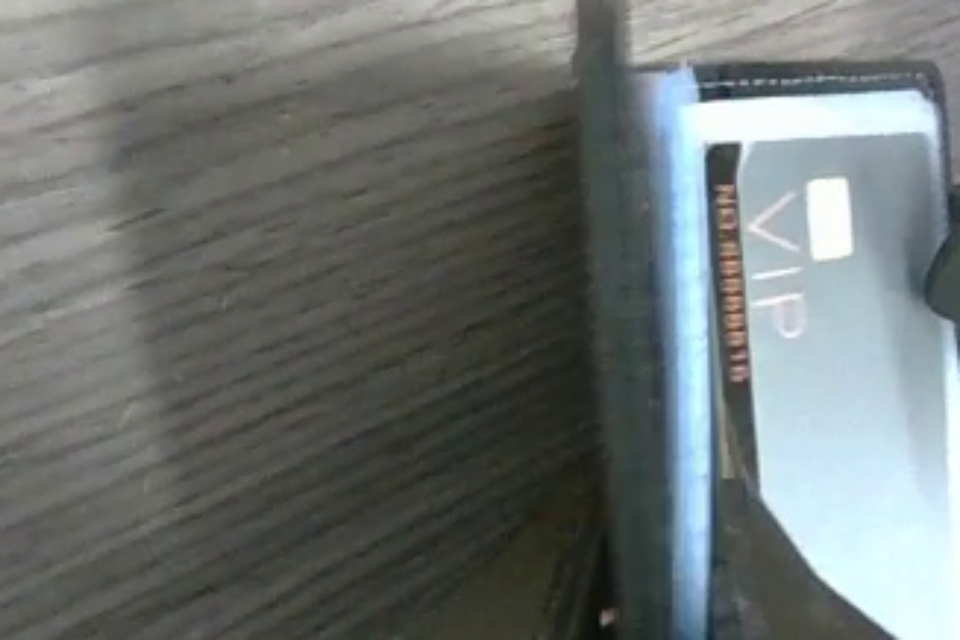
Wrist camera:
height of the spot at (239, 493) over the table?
~0.0 cm

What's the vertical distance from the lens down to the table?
~11.3 cm

